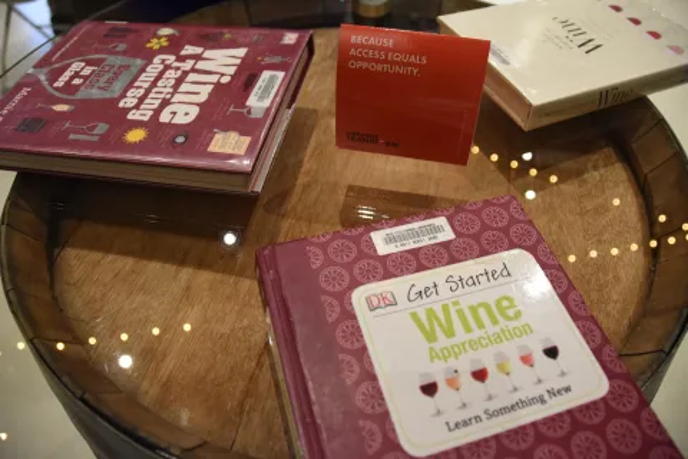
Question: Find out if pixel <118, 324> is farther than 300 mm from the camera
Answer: Yes

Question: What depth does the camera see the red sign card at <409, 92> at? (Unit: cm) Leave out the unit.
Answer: 60.5

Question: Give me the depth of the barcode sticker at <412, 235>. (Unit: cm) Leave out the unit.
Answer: 55.2

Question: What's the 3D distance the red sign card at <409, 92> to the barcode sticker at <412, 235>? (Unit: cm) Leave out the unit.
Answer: 12.0

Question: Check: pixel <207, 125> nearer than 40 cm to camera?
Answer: No

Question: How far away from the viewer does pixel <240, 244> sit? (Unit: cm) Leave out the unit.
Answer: 61.4

